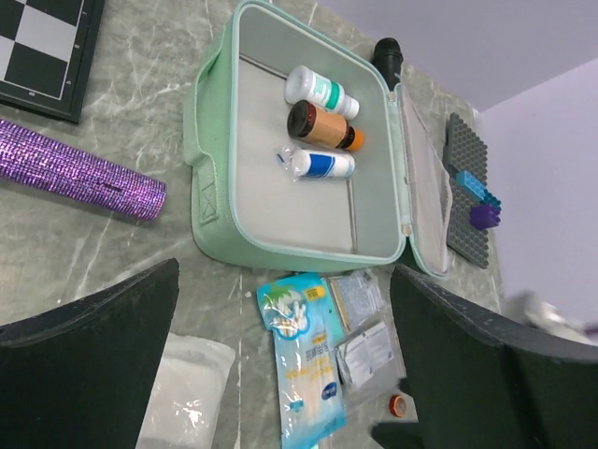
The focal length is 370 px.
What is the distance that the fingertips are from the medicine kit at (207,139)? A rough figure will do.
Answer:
~21 cm
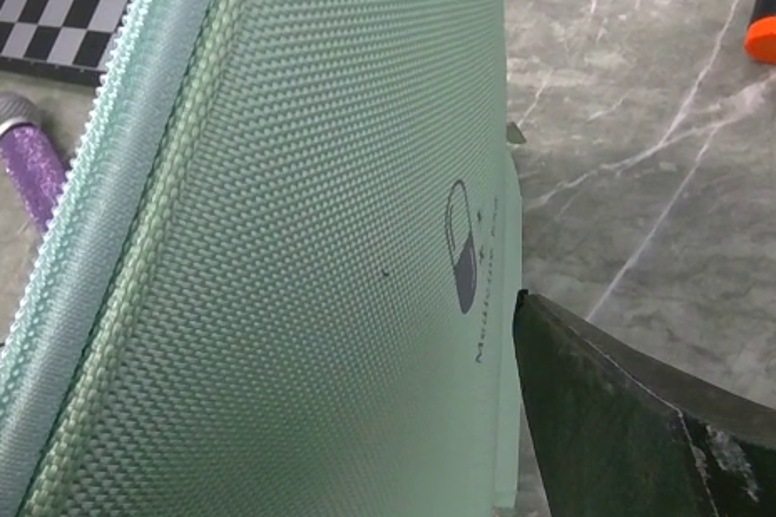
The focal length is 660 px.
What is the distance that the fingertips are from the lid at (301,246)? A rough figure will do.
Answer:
~7 cm
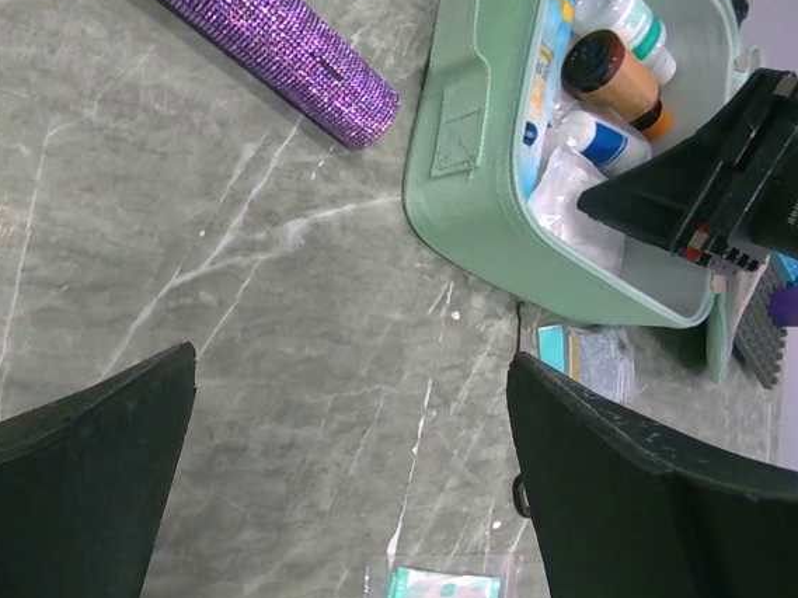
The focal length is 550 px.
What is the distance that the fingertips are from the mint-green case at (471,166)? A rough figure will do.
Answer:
~16 cm
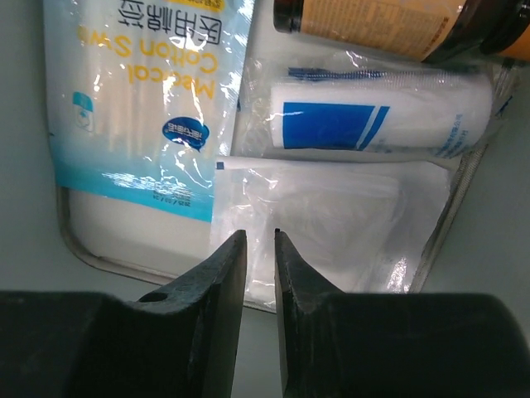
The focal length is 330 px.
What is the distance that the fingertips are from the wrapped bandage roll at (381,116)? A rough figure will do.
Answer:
~7 cm
